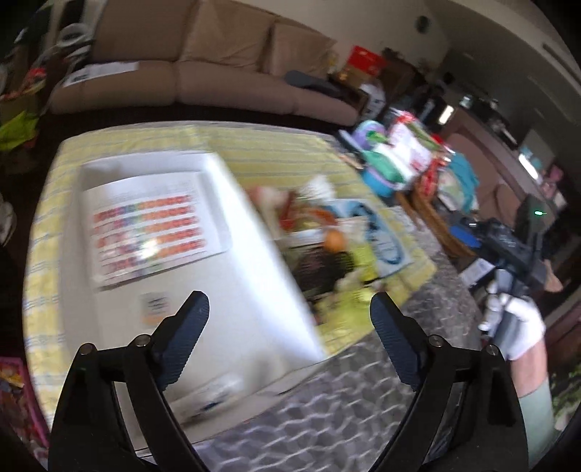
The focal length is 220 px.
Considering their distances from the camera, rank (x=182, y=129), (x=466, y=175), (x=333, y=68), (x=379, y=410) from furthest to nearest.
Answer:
(x=333, y=68) > (x=466, y=175) > (x=182, y=129) > (x=379, y=410)

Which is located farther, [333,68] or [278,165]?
[333,68]

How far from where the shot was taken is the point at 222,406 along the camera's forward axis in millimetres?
158

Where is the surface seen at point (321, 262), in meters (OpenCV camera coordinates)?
(0.044, 0.036, 0.296)

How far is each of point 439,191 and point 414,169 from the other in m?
0.12

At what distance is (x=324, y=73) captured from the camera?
145.9 cm

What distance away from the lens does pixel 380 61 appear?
5.250ft

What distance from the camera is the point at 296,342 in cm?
20.6

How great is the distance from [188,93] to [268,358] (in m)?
0.99

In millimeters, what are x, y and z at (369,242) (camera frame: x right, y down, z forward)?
(145, 14, 383)

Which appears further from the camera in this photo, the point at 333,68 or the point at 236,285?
the point at 333,68

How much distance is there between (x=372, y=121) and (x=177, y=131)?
2.281 feet

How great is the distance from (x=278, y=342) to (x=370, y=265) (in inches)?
7.50

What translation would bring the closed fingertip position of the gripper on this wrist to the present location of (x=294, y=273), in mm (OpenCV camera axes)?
(8, 12, 144)

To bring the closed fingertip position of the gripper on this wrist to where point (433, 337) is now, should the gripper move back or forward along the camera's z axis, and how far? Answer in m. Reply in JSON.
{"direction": "back", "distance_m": 0.061}

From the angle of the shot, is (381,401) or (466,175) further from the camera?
(466,175)

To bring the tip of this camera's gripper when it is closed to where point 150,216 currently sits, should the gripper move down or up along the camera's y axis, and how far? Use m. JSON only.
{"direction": "up", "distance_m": 0.056}

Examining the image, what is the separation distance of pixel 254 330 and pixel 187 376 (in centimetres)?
9.3

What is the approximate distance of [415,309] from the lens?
357 millimetres

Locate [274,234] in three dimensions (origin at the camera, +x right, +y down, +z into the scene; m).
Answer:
(-0.018, 0.000, 0.282)

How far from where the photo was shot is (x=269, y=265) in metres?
0.23

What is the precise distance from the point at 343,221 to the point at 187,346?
0.31m

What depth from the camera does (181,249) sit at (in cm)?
23.5

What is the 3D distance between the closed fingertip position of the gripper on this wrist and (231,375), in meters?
0.13

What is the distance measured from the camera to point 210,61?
3.141 ft

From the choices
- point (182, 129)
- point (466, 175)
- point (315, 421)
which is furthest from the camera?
point (466, 175)

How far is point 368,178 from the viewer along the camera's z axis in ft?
2.00
